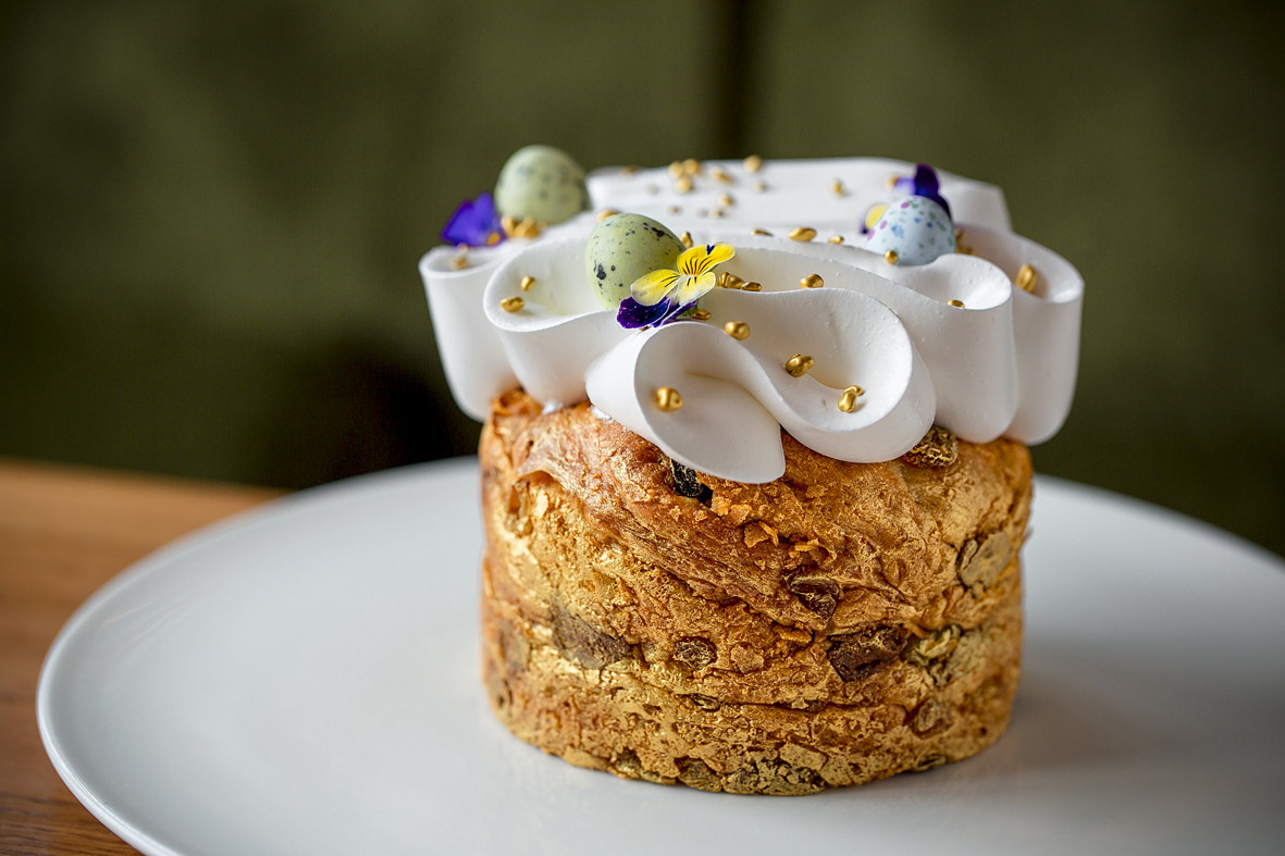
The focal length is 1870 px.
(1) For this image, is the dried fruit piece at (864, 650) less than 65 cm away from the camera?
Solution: yes
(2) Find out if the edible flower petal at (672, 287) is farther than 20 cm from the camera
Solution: yes
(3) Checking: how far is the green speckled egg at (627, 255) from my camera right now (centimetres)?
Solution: 35.2 cm
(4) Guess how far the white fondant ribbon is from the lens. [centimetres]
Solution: 35.4 cm
